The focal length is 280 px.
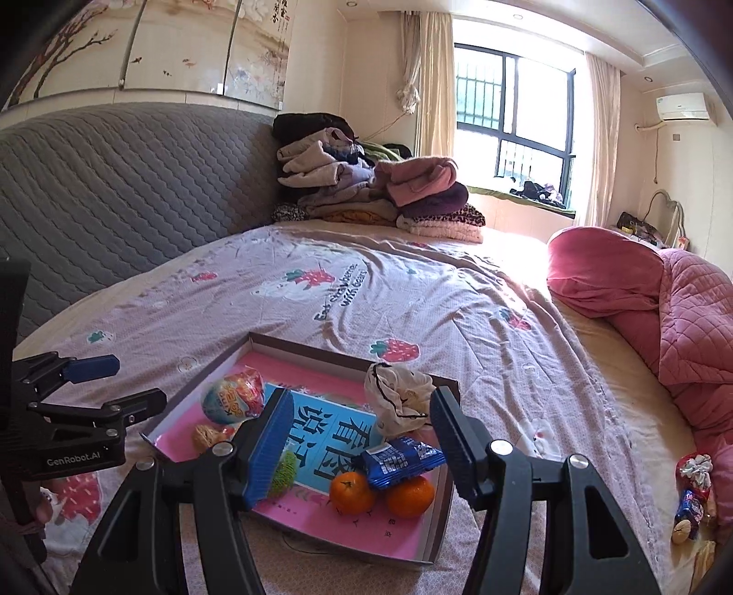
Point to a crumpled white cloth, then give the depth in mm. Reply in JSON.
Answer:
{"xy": [399, 398], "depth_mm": 266}

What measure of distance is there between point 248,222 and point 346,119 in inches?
76.27

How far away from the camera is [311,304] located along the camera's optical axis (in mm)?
519

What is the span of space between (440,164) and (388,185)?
0.815 ft

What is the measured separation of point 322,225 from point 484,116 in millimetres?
2827

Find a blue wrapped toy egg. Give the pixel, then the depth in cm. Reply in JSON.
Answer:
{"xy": [234, 397], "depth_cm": 25.7}

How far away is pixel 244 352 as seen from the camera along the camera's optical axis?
382 millimetres

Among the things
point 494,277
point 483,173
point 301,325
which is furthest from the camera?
point 483,173

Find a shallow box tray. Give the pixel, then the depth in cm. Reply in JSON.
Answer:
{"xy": [442, 522], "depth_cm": 17.4}

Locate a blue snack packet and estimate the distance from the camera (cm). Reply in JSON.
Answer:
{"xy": [399, 460], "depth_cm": 20.2}

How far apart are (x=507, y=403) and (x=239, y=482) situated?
351mm

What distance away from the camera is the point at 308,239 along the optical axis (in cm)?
87.3

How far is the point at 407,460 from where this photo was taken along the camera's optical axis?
203mm

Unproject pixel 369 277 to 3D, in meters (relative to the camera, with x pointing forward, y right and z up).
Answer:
(0.637, 0.014, 0.098)

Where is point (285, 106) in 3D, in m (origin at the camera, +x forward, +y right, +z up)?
(1.459, -0.533, 1.460)

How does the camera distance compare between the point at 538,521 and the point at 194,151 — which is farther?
the point at 194,151

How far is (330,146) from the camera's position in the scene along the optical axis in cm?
116.1

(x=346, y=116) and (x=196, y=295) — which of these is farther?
(x=346, y=116)

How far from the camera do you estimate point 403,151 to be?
224.7cm

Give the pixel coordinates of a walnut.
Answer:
(209, 435)

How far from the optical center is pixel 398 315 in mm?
506

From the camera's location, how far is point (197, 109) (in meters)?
0.721
